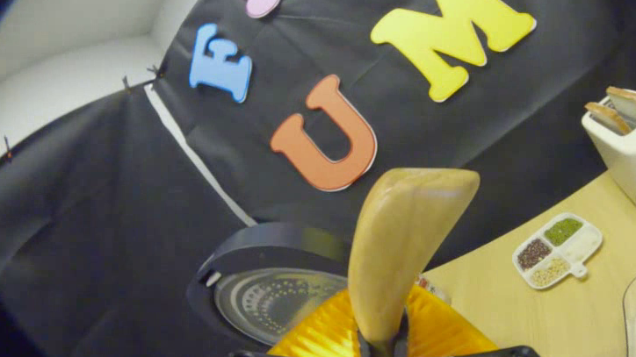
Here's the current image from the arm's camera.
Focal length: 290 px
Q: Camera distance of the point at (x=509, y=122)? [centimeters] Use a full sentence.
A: Looking through the camera, the point at (x=509, y=122) is about 54.1 cm away.
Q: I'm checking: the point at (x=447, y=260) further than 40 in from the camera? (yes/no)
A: no
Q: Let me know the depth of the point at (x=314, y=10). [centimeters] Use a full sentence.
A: Seen from the camera, the point at (x=314, y=10) lies at a depth of 68.5 cm.
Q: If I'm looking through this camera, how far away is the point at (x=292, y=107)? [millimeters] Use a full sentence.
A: The point at (x=292, y=107) appears at a camera distance of 782 mm.
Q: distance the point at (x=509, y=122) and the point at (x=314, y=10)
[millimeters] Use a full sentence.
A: The point at (x=314, y=10) lies at a distance from the point at (x=509, y=122) of about 639 mm.
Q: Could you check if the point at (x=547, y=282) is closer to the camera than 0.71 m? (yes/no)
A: yes
